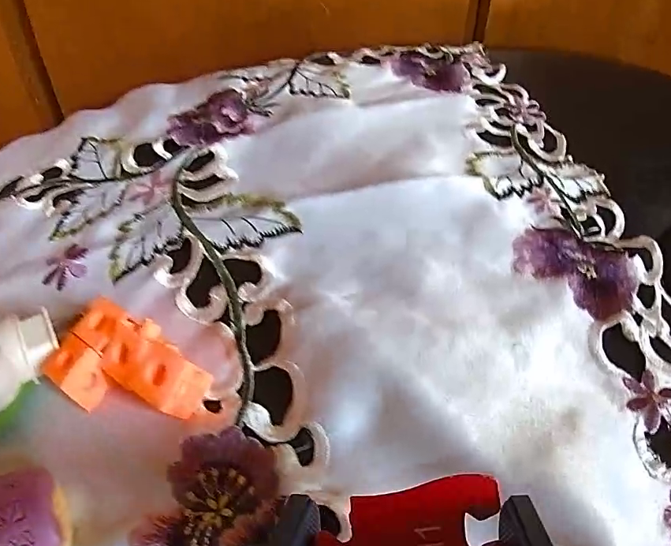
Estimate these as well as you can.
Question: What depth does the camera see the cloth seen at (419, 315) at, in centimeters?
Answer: About 18.9cm

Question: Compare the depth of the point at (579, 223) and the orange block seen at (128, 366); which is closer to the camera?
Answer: The orange block seen at (128, 366)

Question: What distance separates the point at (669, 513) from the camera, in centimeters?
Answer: About 12.8cm

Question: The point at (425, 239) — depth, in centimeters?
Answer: About 21.6cm

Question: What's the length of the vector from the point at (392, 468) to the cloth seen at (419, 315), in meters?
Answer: About 0.064m

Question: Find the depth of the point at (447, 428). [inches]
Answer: About 6.2in

